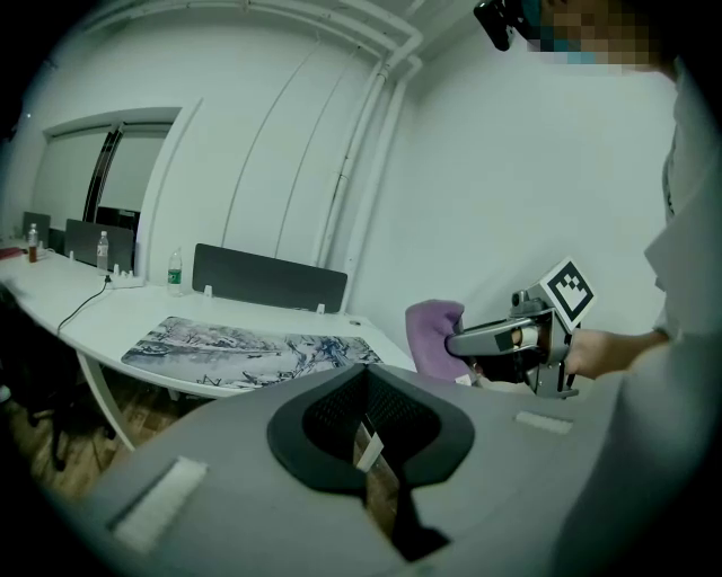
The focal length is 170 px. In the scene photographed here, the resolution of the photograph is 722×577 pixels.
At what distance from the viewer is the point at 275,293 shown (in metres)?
0.819

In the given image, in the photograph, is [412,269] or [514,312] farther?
[412,269]

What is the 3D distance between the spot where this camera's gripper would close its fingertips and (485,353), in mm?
140

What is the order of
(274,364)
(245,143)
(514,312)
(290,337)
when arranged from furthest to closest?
(245,143)
(290,337)
(274,364)
(514,312)

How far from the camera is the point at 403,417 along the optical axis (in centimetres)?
7.0

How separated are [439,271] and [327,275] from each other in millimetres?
564

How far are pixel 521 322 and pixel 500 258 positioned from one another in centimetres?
47.8

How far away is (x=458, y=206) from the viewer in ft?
2.150

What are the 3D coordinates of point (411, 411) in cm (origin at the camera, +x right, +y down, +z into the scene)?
(2.1, 5.9, 6.5)

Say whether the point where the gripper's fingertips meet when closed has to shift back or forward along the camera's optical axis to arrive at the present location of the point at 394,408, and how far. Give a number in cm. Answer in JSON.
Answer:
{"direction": "back", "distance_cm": 3.4}

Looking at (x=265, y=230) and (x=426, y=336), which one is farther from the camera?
(x=265, y=230)

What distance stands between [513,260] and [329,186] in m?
0.923

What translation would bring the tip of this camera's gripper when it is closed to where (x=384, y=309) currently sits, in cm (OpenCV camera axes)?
(10.4, 9.2, 84.9)

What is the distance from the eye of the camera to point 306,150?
817 millimetres

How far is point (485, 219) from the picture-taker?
1.812ft

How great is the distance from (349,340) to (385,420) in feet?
2.157

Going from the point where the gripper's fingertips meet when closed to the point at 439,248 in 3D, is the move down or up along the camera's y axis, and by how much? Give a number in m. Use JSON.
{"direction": "up", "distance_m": 0.213}

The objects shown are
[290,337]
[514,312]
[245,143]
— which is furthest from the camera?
[245,143]

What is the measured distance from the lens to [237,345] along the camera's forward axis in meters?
0.443

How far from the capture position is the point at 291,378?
398 mm

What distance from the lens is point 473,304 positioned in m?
0.556

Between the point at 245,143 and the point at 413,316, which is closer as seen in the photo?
the point at 413,316

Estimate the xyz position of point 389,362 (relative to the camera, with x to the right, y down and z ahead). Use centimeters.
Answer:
(9.6, 30.1, 61.2)

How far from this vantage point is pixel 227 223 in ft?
2.421

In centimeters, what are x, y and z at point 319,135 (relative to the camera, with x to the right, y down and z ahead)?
(-27.2, -90.2, 82.1)

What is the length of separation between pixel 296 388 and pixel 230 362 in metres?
0.469

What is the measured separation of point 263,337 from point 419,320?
1.855 feet
